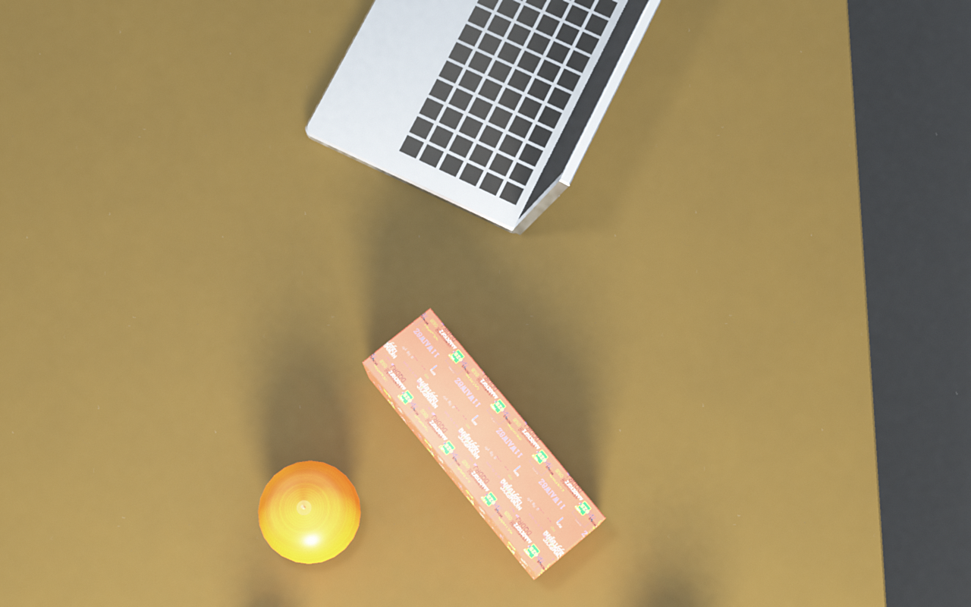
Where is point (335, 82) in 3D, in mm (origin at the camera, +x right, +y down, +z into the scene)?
(-130, -192, 1260)

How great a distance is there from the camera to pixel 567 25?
1.271 meters

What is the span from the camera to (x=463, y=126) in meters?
1.250

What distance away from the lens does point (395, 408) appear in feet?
3.898

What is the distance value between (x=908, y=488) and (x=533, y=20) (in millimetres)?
1114

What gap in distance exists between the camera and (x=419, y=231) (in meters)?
1.242

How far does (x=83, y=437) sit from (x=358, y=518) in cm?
24.6

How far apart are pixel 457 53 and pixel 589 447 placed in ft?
1.179

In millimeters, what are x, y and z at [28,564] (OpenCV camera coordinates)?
(-370, 212, 1178)

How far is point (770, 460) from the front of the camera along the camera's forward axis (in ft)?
3.928

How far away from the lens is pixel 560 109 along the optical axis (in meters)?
1.254

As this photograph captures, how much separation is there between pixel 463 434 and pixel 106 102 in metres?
0.441

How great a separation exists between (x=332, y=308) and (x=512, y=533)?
0.836 ft

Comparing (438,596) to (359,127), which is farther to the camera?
(359,127)

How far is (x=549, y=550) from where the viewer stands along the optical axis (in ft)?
3.635

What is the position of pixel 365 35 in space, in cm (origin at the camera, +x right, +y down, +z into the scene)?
(-10.5, -23.4, 127.0)

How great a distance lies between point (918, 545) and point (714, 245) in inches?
39.65

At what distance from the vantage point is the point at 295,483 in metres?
1.124

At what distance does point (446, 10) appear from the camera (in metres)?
1.275
